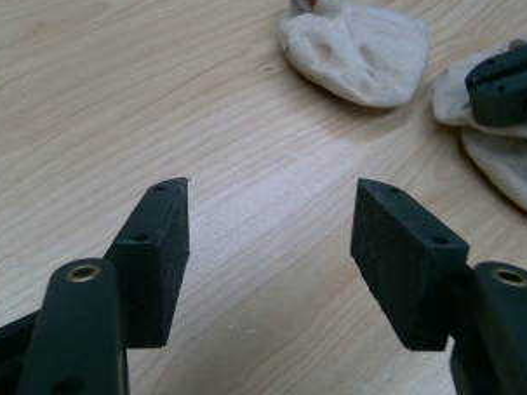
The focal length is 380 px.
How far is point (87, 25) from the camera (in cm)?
23.9
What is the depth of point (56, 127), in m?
0.19
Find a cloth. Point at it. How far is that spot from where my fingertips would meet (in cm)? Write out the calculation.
Where the fingertips would meet: pixel (267, 211), depth ≈ 11.4 cm
Cloth: pixel (355, 46), depth ≈ 21.1 cm
Ahead = object depth − fingertip depth = 21.1 − 11.4 = 9.7 cm
Right of the fingertips ≈ 5.8 cm
Down from the fingertips ≈ -8.6 cm
Straight-line distance = √(ahead² + right² + down²) = √(9.7² + 5.8² + (-8.6)²) = 14.2 cm
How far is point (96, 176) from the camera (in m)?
0.17
